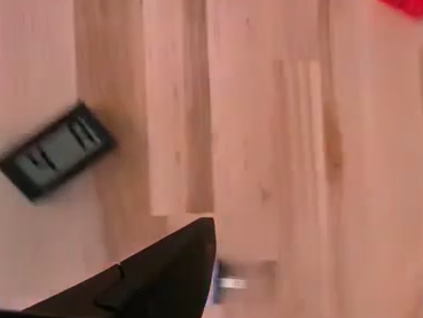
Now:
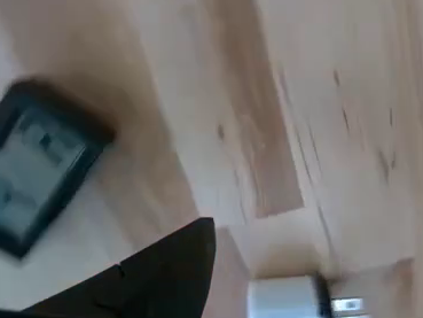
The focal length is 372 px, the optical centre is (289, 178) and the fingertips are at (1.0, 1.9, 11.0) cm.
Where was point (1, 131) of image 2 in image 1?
[56, 122]
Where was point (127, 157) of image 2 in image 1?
[118, 159]
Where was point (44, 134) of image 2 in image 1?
[81, 130]
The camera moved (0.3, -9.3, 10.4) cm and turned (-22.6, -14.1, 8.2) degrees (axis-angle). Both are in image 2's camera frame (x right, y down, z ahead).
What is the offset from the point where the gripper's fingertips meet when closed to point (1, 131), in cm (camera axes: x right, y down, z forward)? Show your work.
Match in image 1: (56, 122)
Lens distortion: small
Corrected for the turn = (56, 122) rotated by (22.6, 14.1, -8.2) degrees = (133, 1)
Disparity in x = 133 - 1 = 132 px
Pixels from centre = 133 - 289 = -156 px
Depth = (focal length * move right - pixels from centre * move ahead) / disparity = (372 * 0.3 - (-156) * 10.4) / 132 = (111.6 - (-1622.4)) / 132 = 1734 / 132 = 13.1 cm
Right of the camera: about -10.3 cm
Down from the camera: about -1.7 cm
Offset = (right, down, depth) - fingertips = (-10.3, -1.7, 13.1) - (1.0, 1.9, 11.0) = (-11.3, -3.6, 2.1) cm
Would closing now pinch that exact spot? no
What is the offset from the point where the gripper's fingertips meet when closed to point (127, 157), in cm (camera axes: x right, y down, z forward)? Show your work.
Match in image 1: (118, 159)
Lens distortion: small
Corrected for the turn = (118, 159) rotated by (22.6, 14.1, -8.2) degrees = (199, 28)
Disparity in y = 28 - 157 = -129 px
Pixels from centre = 28 - 178 = -150 px
Depth = (focal length * move down - pixels from centre * move ahead) / disparity = (372 * (-9.3) - (-150) * 10.4) / (-129) = (-3459.6 - (-1560)) / (-129) = -1899.6 / (-129) = 14.7 cm
Right of the camera = (x - centre x) * depth / focal length = (127 - 289) * 14.7 / 372 = -6.4 cm
Down from the camera = (y - centre y) * depth / focal length = (157 - 178) * 14.7 / 372 = -0.8 cm
Offset = (right, down, depth) - fingertips = (-6.4, -0.8, 14.7) - (1.0, 1.9, 11.0) = (-7.4, -2.7, 3.7) cm
Would closing now pinch that exact spot? no
